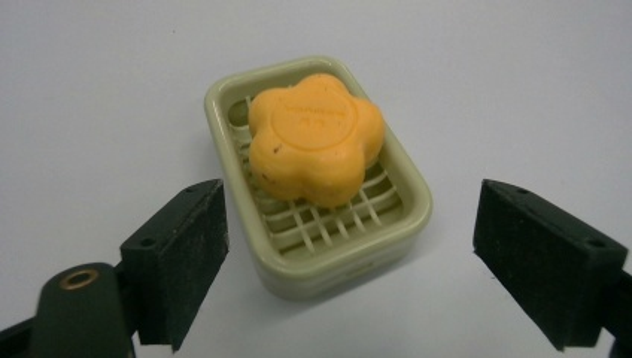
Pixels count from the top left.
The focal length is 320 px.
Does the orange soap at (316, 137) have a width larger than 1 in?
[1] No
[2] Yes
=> 2
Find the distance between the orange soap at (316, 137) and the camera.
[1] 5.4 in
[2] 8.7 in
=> 1
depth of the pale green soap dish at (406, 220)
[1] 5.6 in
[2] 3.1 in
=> 1
